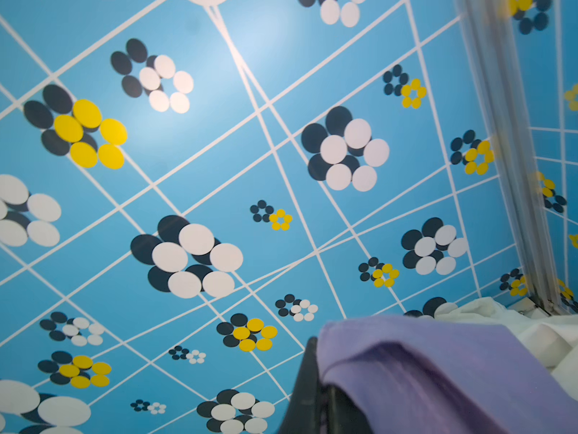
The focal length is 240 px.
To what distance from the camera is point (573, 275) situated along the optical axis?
374 millimetres

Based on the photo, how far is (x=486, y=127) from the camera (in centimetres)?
35.0

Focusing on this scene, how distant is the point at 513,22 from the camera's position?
0.266 metres

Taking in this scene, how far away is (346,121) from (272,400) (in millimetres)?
610

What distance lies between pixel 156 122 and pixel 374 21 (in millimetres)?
312

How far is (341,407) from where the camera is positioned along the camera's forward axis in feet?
0.206

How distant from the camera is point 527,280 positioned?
467 millimetres

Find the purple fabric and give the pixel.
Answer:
[441,368]

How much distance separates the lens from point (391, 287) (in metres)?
0.475

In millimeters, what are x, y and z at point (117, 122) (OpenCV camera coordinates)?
(-221, -116, 342)

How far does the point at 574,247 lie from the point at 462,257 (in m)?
0.162

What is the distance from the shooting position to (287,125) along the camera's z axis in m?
0.348

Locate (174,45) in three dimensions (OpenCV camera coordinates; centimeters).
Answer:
(-13.6, -19.5, 30.7)

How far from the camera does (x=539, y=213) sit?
14.67 inches

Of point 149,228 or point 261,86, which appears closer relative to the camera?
point 261,86

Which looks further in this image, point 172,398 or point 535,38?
point 172,398

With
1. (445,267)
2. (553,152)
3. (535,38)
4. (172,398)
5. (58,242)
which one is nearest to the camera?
(535,38)

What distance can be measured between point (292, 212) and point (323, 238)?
7.4cm
